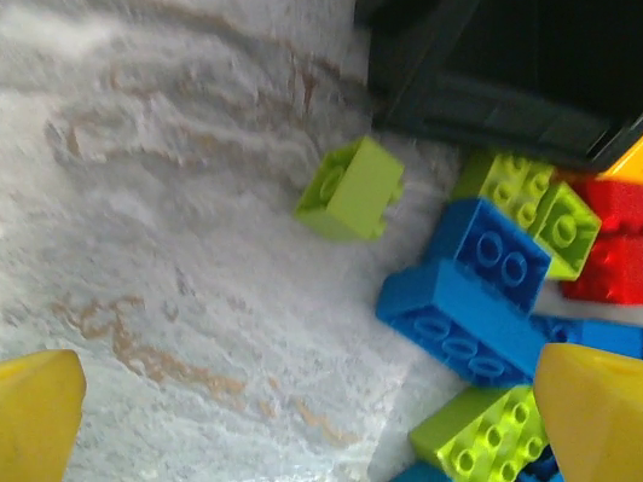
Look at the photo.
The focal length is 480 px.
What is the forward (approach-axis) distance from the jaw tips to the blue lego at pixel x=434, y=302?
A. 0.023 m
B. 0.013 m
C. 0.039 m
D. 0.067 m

D.

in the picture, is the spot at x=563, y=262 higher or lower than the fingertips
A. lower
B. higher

B.

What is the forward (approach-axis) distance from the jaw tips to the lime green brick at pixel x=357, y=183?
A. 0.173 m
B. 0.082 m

B.

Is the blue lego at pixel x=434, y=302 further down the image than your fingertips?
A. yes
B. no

B.

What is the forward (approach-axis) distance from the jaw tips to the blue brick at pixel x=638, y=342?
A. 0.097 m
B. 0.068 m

A.

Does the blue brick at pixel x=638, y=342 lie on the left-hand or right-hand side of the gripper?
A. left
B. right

B.

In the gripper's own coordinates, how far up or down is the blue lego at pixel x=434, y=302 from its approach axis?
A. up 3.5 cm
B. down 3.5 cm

B.

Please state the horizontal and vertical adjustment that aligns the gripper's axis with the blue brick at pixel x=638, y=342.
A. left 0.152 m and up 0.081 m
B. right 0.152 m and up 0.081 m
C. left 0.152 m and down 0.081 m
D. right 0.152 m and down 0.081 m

D.

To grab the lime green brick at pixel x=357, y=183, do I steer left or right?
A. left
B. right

B.

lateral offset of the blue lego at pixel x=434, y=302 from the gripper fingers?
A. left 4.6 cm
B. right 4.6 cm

B.

